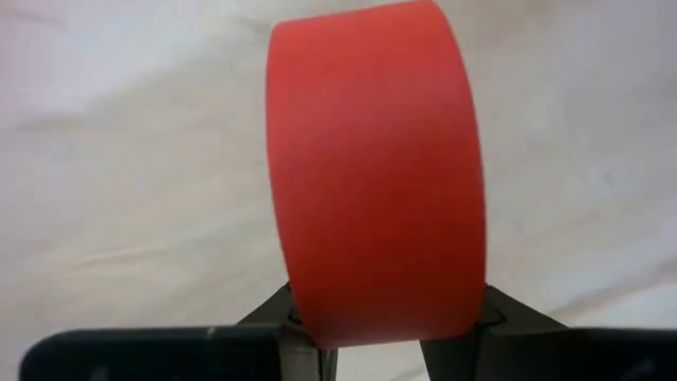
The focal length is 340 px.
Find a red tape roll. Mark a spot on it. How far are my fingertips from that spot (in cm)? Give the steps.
Where the fingertips would meet: pixel (373, 254), depth ≈ 11.0 cm
Red tape roll: pixel (377, 174), depth ≈ 5.5 cm
Forward = object depth − fingertip depth = 5.5 − 11.0 = -5.5 cm
Right of the fingertips ≈ -0.4 cm
Down from the fingertips ≈ -2.2 cm
Total distance = √(forward² + right² + down²) = √((-5.5)² + (-0.4)² + (-2.2)²) = 5.9 cm
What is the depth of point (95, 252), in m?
0.159
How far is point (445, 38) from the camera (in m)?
0.060
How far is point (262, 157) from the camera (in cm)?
15.3
